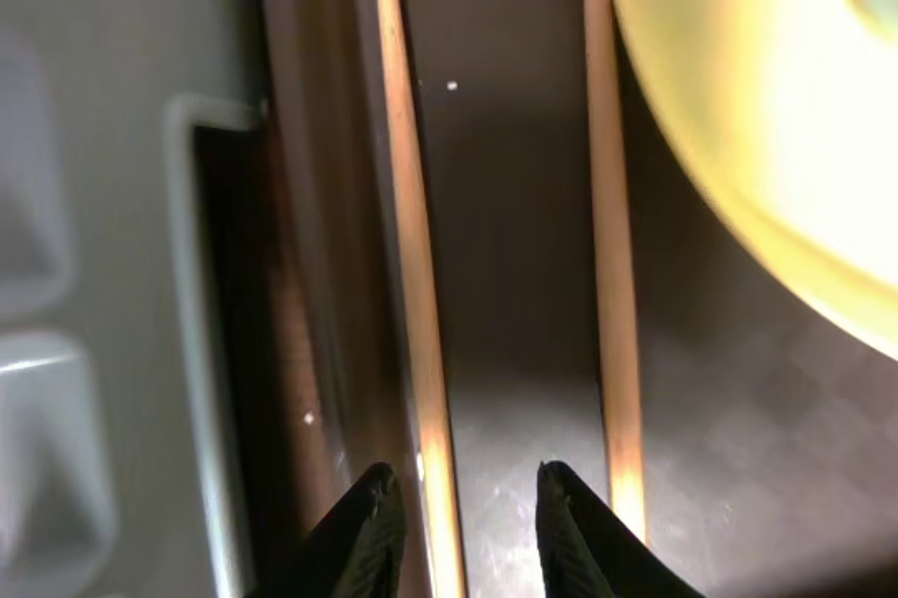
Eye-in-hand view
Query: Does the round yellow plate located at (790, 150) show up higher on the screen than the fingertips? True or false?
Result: true
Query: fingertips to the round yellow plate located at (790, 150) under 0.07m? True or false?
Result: false
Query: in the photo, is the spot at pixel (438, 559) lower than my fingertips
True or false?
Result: true
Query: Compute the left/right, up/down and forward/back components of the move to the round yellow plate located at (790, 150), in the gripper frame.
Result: right 0.062m, up 0.053m, forward 0.030m
